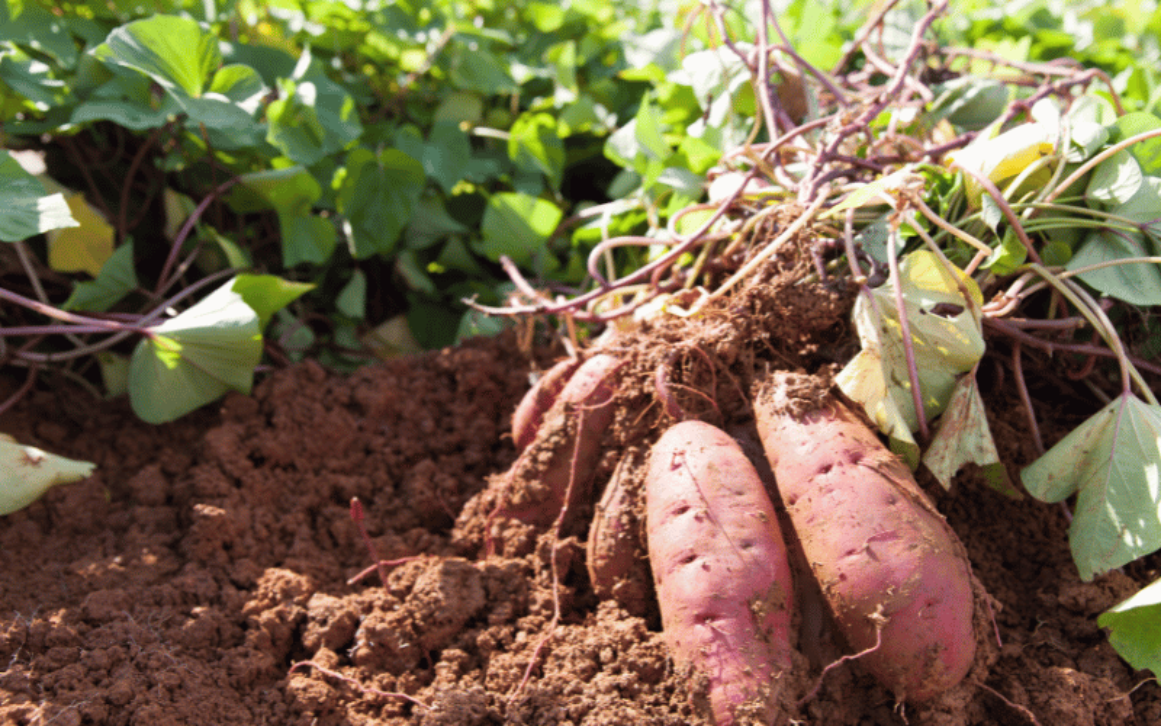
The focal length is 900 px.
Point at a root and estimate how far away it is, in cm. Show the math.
Position in the image: (553, 567)
Edge pixels: (510, 706), (582, 407)
Size in the image = √((582 - 510)² + (706 - 407)²) = 308 px
Physical size ≈ 15.9 cm
Distance = focal length · physical size / size in the image = 900 · 15.9 / 308 = 46.5 cm
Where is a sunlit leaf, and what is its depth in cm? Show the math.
Position in the image: (929, 344)
Edge pixels: (880, 427), (945, 267)
Size in the image = √((945 - 880)² + (427 - 267)²) = 173 px
Physical size ≈ 8.1 cm
Distance = focal length · physical size / size in the image = 900 · 8.1 / 173 = 42.1 cm
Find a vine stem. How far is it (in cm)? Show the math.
Position in the image: (906, 333)
Edge pixels: (894, 225), (925, 440)
Size in the image = √((925 - 894)² + (440 - 225)²) = 217 px
Physical size ≈ 10.1 cm
Distance = focal length · physical size / size in the image = 900 · 10.1 / 217 = 41.9 cm
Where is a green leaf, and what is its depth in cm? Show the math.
Position in the image: (196, 357)
Edge pixels: (134, 407), (253, 311)
Size in the image = √((253 - 134)² + (407 - 311)²) = 153 px
Physical size ≈ 8.9 cm
Distance = focal length · physical size / size in the image = 900 · 8.9 / 153 = 52.4 cm
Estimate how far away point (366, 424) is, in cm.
56.6
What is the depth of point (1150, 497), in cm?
40.3
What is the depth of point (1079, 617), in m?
0.427
